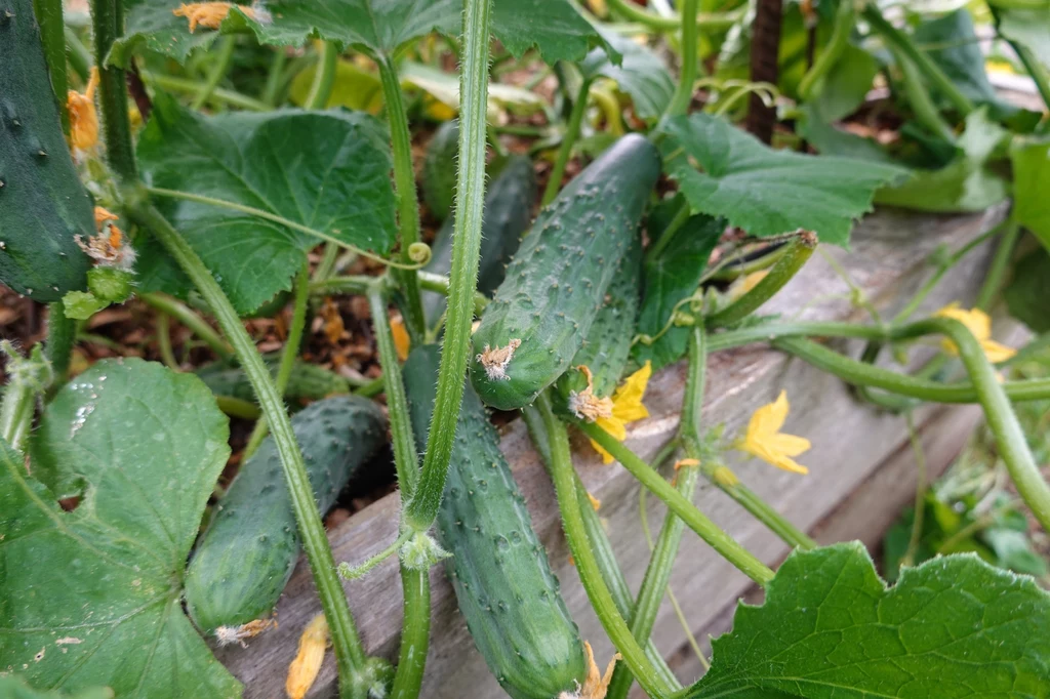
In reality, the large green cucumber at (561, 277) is 1.8 inches wide.
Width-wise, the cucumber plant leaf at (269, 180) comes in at 4.7 inches.
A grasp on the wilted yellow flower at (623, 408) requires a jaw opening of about 1.4 inches.
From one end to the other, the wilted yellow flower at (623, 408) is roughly 2.1 inches.
